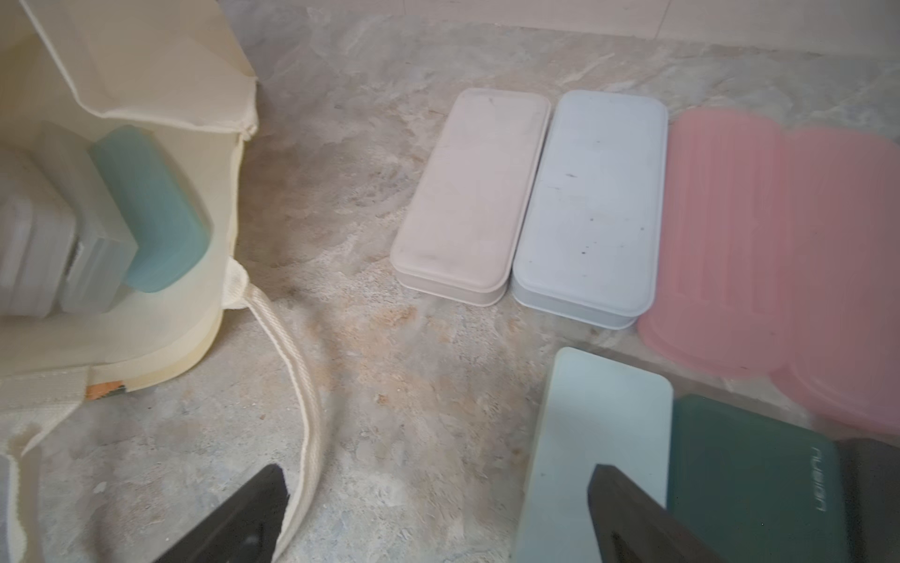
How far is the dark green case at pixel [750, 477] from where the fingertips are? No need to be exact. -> 7 inches
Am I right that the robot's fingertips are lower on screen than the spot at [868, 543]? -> no
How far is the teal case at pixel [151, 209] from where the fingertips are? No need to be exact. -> 13 inches
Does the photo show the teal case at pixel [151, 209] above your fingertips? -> yes
